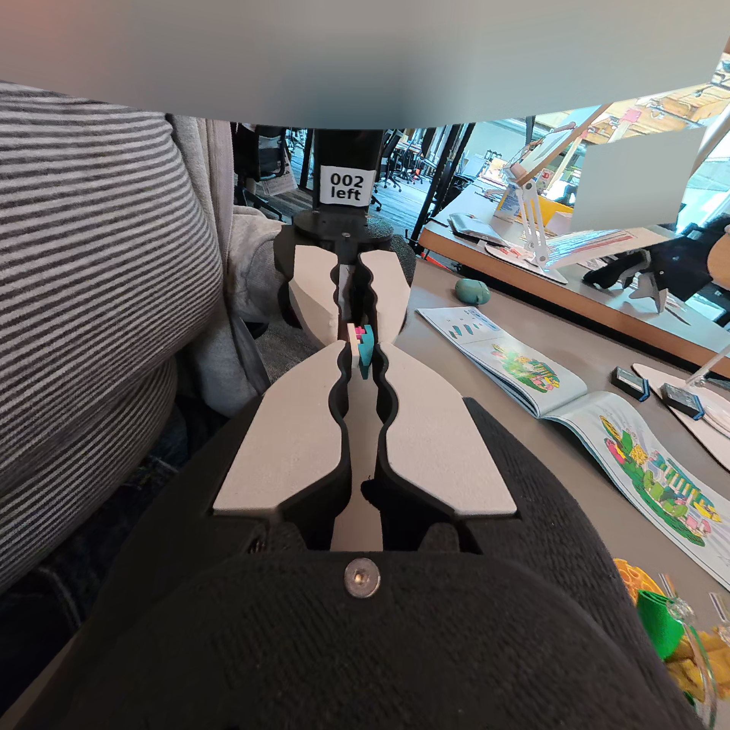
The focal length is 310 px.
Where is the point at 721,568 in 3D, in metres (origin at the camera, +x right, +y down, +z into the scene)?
(0.261, 0.149, 0.225)

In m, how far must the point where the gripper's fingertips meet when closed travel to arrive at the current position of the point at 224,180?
0.218

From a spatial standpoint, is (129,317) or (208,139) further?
(208,139)

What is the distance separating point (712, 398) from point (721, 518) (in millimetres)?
294

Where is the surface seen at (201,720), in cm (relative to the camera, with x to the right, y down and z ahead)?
(-2.0, 4.3, 3.7)

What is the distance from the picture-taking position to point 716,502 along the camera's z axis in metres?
0.284

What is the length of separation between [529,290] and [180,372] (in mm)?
582

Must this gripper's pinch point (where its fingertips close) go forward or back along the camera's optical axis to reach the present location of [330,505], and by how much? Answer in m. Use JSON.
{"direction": "back", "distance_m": 0.073}

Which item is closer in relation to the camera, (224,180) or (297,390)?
(297,390)

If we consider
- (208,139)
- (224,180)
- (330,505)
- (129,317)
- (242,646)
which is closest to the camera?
(242,646)

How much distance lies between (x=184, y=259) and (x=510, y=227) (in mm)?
1118

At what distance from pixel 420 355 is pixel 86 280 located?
0.271 metres

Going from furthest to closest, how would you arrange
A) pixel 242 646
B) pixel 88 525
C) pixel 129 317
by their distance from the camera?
pixel 88 525
pixel 129 317
pixel 242 646

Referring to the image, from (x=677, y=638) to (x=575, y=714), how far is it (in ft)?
0.489

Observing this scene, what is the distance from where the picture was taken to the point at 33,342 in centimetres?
10.0

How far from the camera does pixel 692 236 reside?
210.8cm

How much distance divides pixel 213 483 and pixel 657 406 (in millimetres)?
541

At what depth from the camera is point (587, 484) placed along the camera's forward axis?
0.252 m

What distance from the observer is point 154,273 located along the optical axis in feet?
0.488

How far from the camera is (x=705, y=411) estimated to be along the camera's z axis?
41.4 centimetres

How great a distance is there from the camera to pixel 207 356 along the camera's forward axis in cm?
31.1

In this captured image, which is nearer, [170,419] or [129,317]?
[129,317]

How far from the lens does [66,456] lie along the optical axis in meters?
0.147

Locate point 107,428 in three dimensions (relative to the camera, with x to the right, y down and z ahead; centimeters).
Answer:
(-14.1, 3.5, 16.7)

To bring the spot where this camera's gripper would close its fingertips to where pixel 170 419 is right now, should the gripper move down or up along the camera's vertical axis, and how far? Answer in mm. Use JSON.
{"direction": "down", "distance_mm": 57}

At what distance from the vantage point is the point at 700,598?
0.200 meters

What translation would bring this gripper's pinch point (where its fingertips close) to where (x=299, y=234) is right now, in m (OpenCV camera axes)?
(-0.044, -0.081, 0.065)
